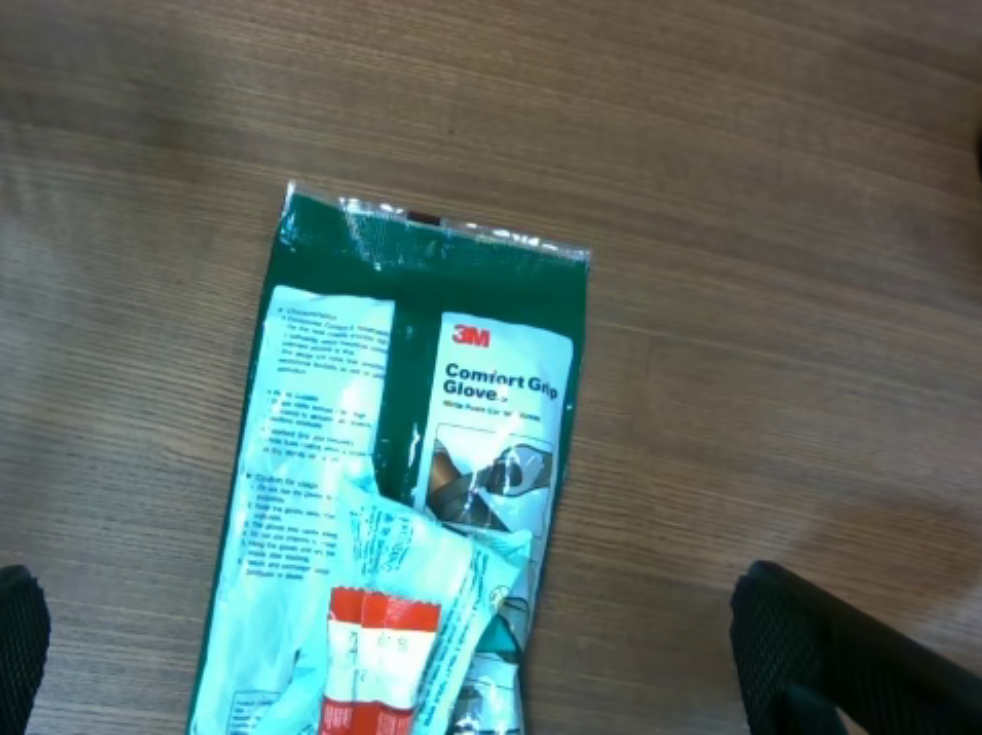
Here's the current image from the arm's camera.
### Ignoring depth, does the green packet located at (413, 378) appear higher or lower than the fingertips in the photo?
The green packet located at (413, 378) is higher in the photo.

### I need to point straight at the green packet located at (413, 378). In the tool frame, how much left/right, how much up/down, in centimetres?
Go 0.5 cm right and 5.1 cm down.

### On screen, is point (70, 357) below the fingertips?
No.

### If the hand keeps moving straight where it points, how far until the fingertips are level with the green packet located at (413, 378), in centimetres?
17.0 cm in the pointing direction.

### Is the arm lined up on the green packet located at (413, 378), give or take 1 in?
no

